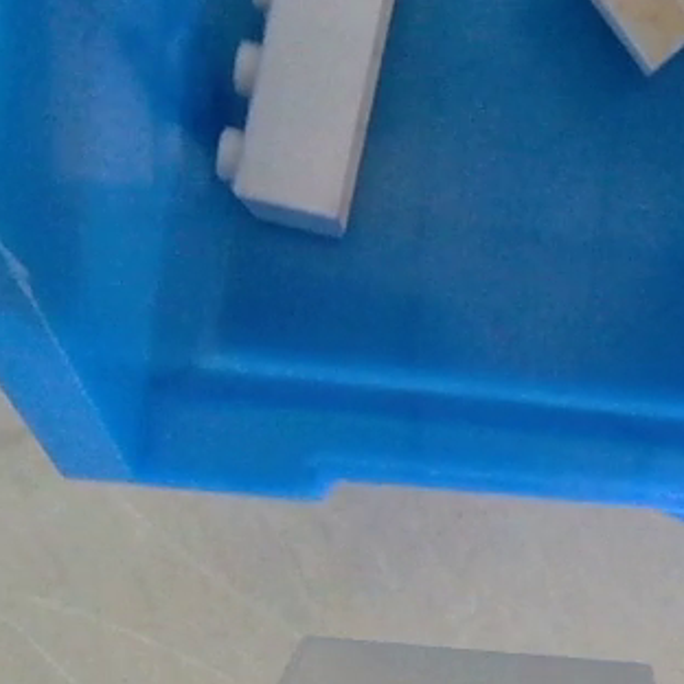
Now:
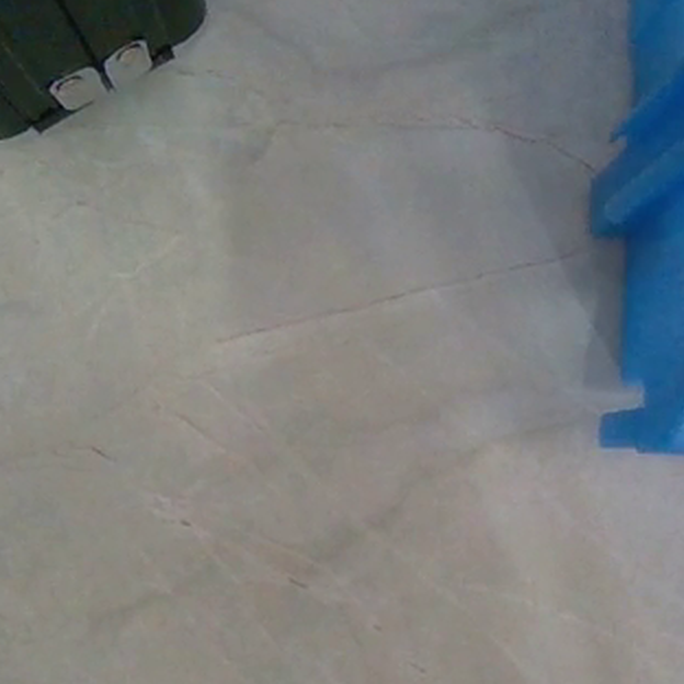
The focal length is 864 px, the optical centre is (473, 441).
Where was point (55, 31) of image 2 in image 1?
out of view
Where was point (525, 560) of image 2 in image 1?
[84, 567]
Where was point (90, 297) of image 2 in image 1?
out of view
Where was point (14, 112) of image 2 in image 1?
out of view
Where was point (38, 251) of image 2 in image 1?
out of view
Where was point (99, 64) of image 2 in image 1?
out of view
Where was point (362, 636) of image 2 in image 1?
out of view
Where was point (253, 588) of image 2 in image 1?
out of view
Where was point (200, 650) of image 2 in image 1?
out of view
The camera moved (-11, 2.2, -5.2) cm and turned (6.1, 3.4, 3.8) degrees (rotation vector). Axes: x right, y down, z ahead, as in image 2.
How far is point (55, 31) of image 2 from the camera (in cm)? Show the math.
In image 1: out of view, so can't triangulate
Depth ≈ 16.5 cm
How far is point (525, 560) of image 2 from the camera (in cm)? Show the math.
In image 1: (84, 567)
Lens distortion: small
Corrected for the turn = (84, 567) rotated by (-6.1, -3.4, -3.8) degrees = (23, 697)
Shift in x = 23 − 525 = -502 px
Pixels from centre = 23 − 473 = -450 px
Depth = (focal length × move right − pixels from centre × move ahead) / shift = (864 × (-11) − (-450) × (-5.2)) / (-502) = (-9504 − 2340) / (-502) = -11844 / (-502) = 23.6 cm
